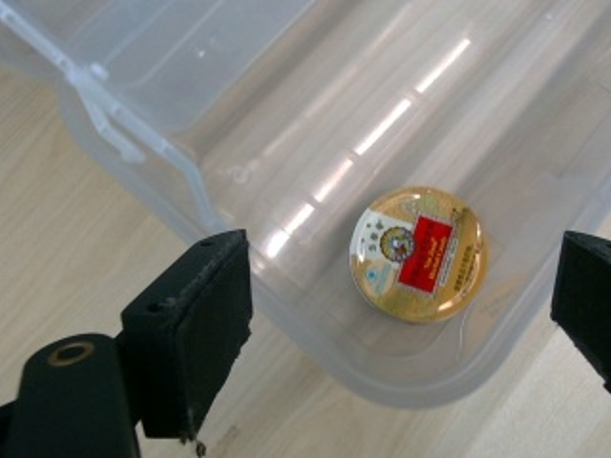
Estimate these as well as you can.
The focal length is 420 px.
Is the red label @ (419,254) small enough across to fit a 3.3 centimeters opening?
yes

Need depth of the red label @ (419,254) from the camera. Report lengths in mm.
209

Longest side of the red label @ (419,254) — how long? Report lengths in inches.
1.4

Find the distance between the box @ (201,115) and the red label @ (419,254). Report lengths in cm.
16.1

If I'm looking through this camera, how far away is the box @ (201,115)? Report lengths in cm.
25.7

